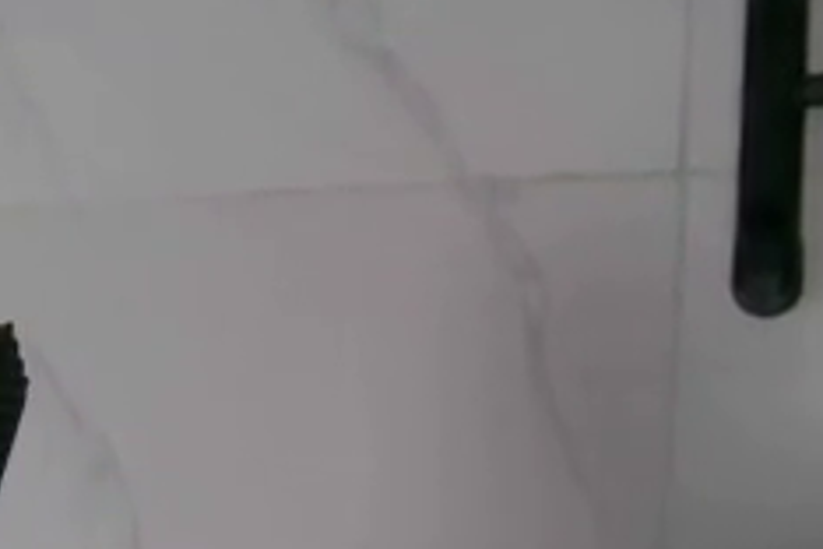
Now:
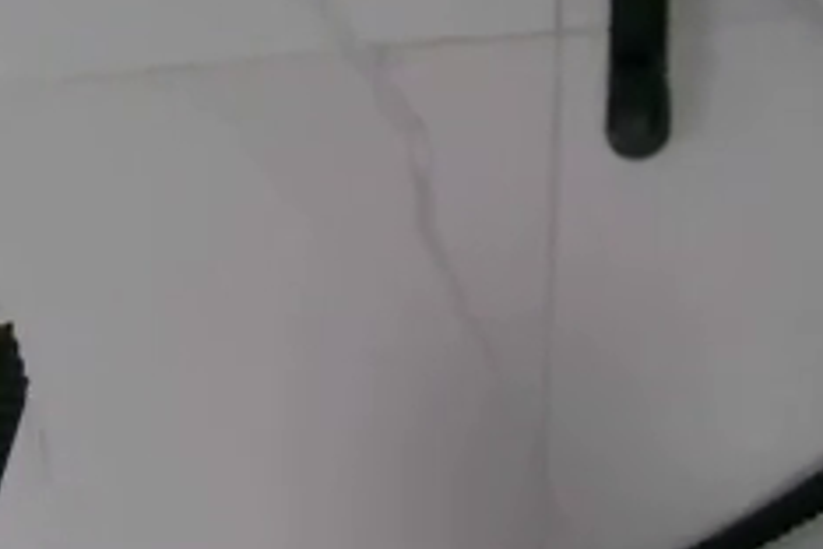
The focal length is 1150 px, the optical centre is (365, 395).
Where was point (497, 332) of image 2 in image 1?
[609, 498]
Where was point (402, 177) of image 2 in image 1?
[513, 324]
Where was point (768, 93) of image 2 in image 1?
out of view
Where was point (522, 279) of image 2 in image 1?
[637, 442]
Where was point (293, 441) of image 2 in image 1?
out of view
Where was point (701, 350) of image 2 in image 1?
out of view
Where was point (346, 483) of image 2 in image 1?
out of view
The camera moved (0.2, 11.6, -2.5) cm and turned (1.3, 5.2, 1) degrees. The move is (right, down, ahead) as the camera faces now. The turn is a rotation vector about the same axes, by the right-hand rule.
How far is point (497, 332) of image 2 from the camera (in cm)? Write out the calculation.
Match in image 1: (609, 498)
Lens distortion: small
Without the rotation = (609, 498) rotated by (-1.3, -5.2, -1) degrees = (504, 519)
Disparity in y = 519 - 332 = 187 px
Pixels from centre = 519 - 395 = 124 px
Depth = (focal length · move down - pixels from centre · move ahead) / disparity = (1150 · 11.6 - 124 · (-2.5)) / 187 = (13340 - (-310)) / 187 = 13650 / 187 = 73.0 cm
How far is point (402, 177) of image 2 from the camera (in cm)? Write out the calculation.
Match in image 1: (513, 324)
Lens distortion: small
Without the rotation = (513, 324) rotated by (-1.3, -5.2, -1) degrees = (407, 349)
Disparity in y = 349 - 177 = 172 px
Pixels from centre = 349 - 395 = -46 px
Depth = (focal length · move down - pixels from centre · move ahead) / disparity = (1150 · 11.6 - (-46) · (-2.5)) / 172 = (13340 - 115) / 172 = 13225 / 172 = 76.9 cm
